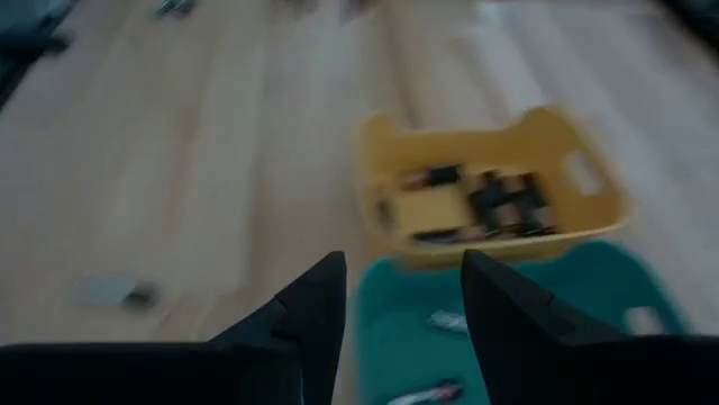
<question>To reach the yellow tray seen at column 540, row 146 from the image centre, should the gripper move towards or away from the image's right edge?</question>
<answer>towards</answer>
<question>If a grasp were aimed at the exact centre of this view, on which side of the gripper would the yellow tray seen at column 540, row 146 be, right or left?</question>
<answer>right</answer>
